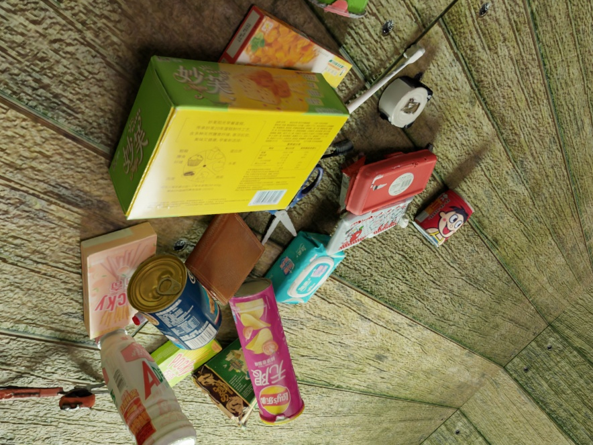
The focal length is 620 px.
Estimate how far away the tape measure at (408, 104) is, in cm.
83.5
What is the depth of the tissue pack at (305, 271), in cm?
96.1
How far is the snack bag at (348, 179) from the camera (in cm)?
90.4
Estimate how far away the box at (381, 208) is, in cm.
93.7
